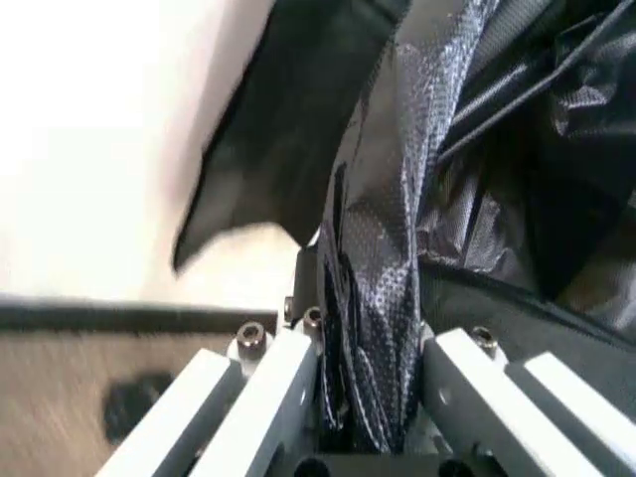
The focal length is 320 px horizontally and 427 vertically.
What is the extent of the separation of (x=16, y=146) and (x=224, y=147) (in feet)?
0.550

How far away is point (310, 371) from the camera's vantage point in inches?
3.45

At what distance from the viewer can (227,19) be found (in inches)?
9.90

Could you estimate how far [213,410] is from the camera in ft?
0.244

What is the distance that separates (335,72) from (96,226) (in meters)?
0.269

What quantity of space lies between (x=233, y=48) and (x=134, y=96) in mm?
86

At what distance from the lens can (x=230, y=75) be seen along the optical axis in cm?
28.1

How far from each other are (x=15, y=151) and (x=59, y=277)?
0.140 m

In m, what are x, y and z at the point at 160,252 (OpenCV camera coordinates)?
(-0.190, 0.011, 0.388)

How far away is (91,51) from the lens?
231 millimetres

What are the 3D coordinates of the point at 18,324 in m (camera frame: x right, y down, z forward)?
(-0.356, 0.074, 0.377)

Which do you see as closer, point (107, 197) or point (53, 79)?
point (53, 79)

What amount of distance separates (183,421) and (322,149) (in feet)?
1.043

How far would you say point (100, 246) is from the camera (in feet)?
1.137

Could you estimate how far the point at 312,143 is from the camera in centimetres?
35.4

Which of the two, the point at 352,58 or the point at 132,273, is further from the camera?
the point at 132,273

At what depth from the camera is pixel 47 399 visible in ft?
1.218

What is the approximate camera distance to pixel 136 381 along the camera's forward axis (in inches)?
17.25

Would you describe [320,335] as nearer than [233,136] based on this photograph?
Yes

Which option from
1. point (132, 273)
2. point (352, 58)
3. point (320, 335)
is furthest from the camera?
point (132, 273)

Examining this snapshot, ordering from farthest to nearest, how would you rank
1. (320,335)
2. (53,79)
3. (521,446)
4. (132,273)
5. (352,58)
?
(132,273)
(352,58)
(53,79)
(320,335)
(521,446)

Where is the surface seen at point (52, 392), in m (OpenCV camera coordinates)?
(-0.316, 0.135, 0.378)

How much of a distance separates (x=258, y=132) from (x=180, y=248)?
0.352 ft
